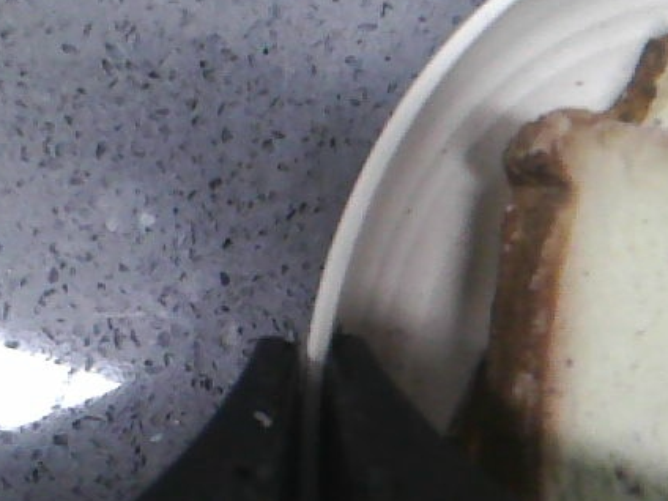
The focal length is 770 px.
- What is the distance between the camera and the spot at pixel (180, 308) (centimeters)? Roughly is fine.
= 16
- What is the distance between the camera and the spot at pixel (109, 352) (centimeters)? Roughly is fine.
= 16
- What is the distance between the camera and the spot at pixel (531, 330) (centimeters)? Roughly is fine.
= 13
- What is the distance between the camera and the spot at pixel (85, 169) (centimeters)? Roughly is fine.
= 16
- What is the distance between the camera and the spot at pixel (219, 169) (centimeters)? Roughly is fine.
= 16
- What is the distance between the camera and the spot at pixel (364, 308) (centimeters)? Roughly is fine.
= 14
